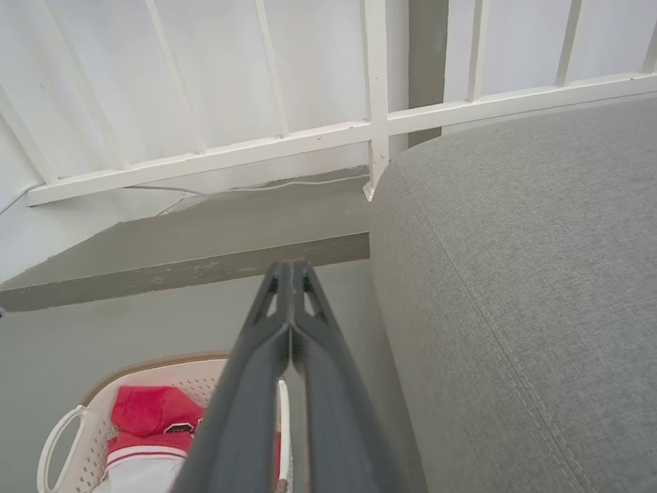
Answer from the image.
distance camera the spot at pixel (x=31, y=288)
Answer in inches. Answer in JSON.
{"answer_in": 30.1}
Let me know how far beyond the spot at pixel (x=566, y=334) the spot at pixel (x=89, y=141) sits along the viewing direction. Answer in inches. Answer in JSON.
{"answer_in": 23.7}
Which object has the greater depth, the spot at pixel (x=107, y=438) or the spot at pixel (x=637, y=235)? Answer in JSON.
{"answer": "spot at pixel (x=107, y=438)"}
At what distance from the camera does the spot at pixel (x=516, y=478) appear? Answer in inches. Answer in JSON.
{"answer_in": 8.3}
Work out how far the spot at pixel (x=445, y=225) is from the camera's viewpoint. Answer in inches. Answer in JSON.
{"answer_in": 14.0}
